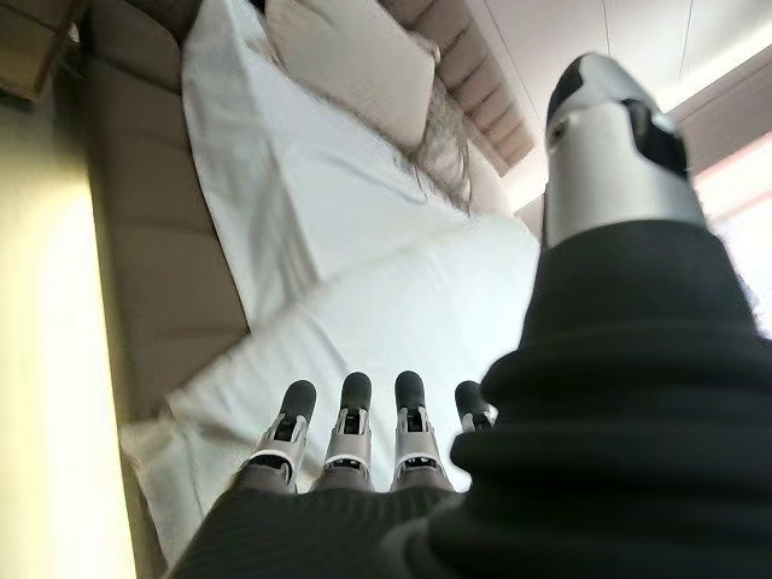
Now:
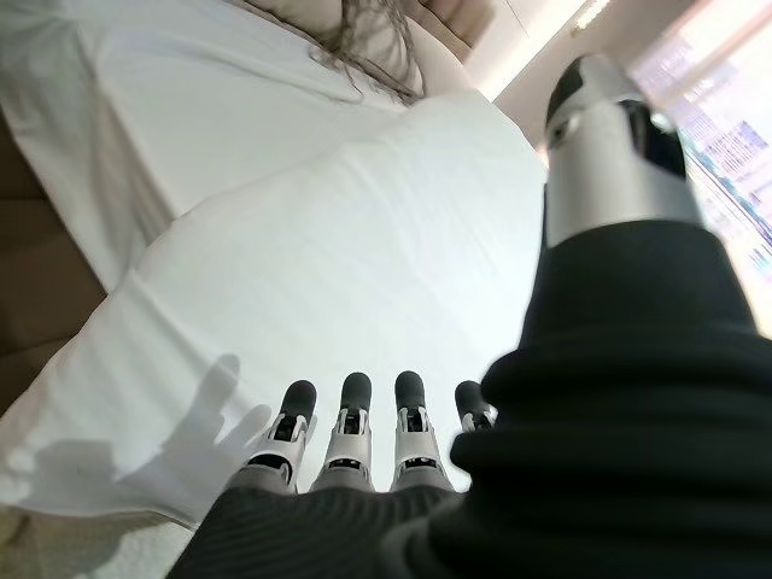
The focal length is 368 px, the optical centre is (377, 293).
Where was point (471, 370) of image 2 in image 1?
hidden
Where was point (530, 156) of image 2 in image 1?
hidden
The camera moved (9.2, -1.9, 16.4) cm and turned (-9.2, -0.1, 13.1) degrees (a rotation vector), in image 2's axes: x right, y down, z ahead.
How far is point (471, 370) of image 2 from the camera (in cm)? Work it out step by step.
In image 1: hidden, so can't triangulate
Estimated depth ≈ 34.2 cm
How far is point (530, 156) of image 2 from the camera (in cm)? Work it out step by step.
In image 1: hidden, so can't triangulate
Estimated depth ≈ 74.5 cm
